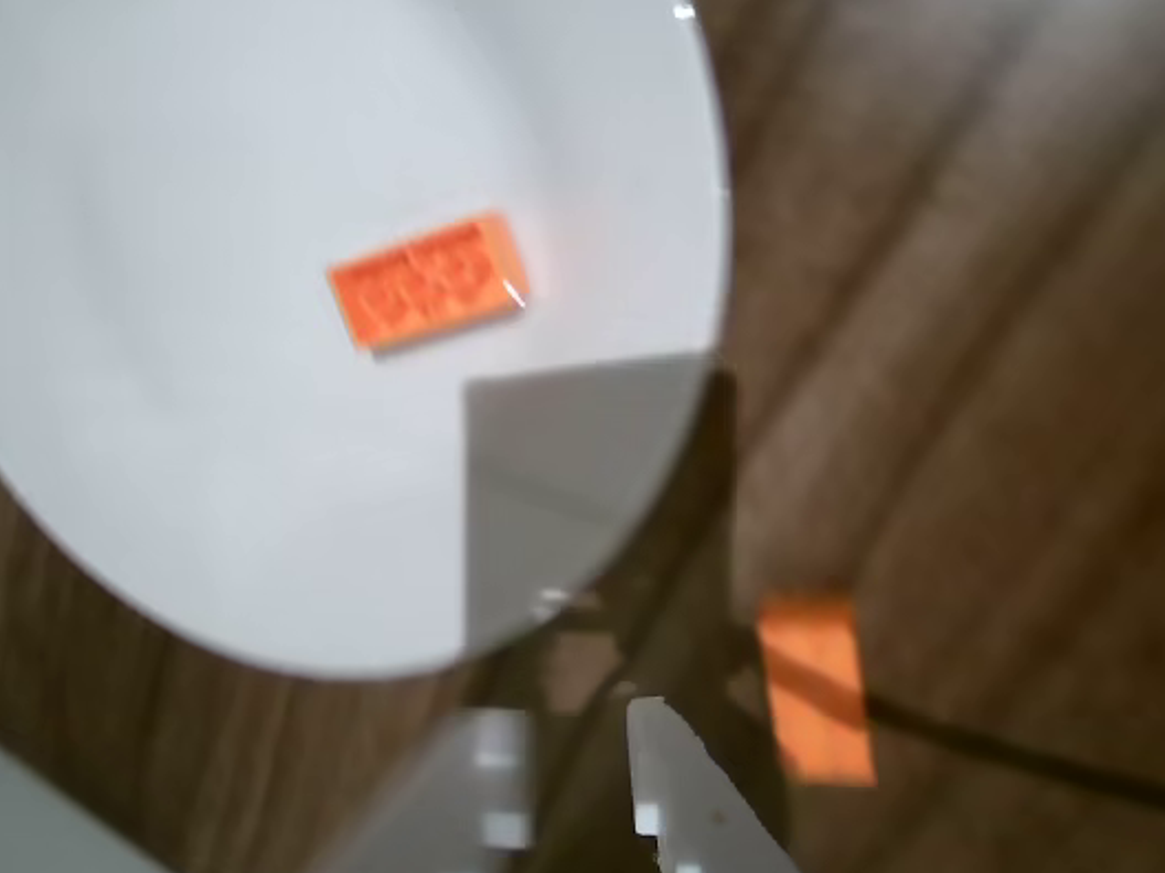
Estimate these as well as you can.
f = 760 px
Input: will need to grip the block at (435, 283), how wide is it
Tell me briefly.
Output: 1.8 cm, roughly.
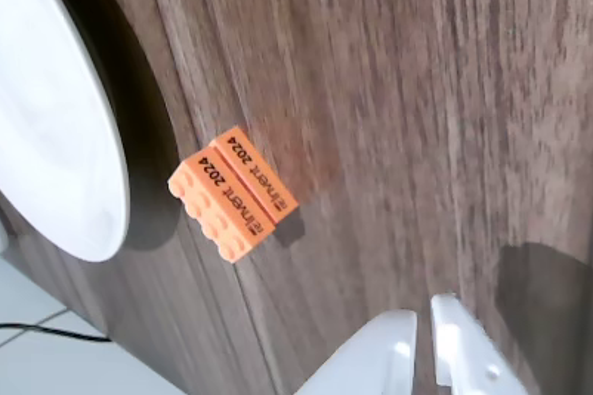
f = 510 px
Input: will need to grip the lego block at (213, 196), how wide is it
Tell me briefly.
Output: 1.8 cm, roughly.
